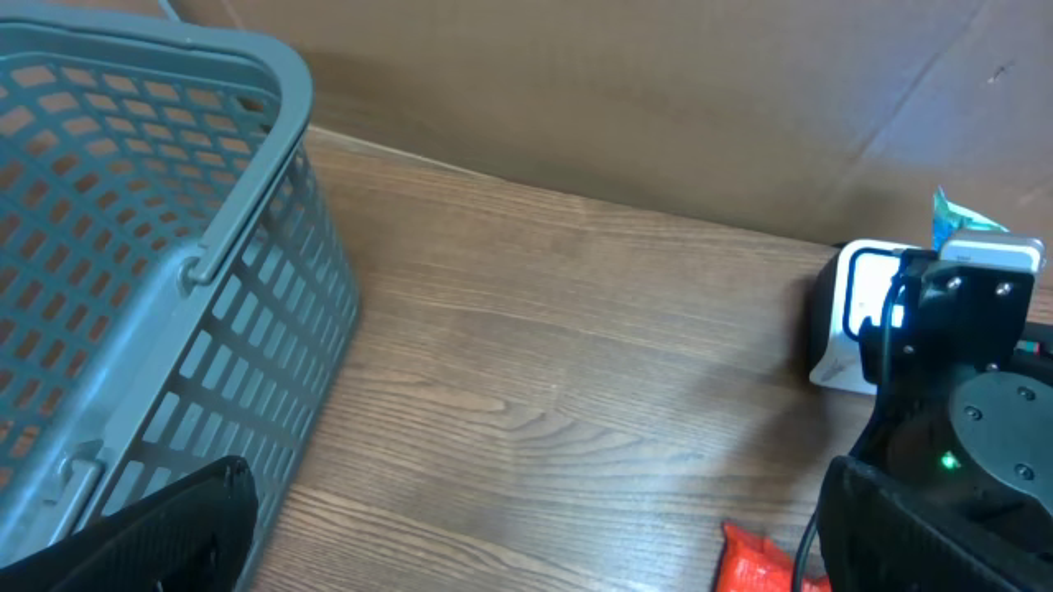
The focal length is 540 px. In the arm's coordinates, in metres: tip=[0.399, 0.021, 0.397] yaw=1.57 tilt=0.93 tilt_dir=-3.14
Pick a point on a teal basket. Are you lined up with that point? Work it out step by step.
Teal basket: at (181, 290)
Spot straight below the gripper: (529, 554)
Error right in the image ≈ -0.184 m
Error up in the image ≈ 0.118 m
Image right, in the arm's axes = (cos(yaw), sin(yaw)) = (cos(1.57), sin(1.57)) = (0.001, 1.000)
Image up, in the arm's axes = (-sin(yaw), cos(yaw)) = (-1.000, 0.001)
Move = error right × image right + error up × image up = -0.184 × (0.001, 1.000) + 0.118 × (-1.000, 0.001) = (-0.118, -0.184) m
Goal = tip + move = (0.399, 0.021) + (-0.118, -0.184) = (0.281, -0.163) m
Length of the move = √((-0.118)² + (-0.184)²) = 0.219 m
Lined up (within 0.02 m)? 0.219 ≥ 0.02, so no
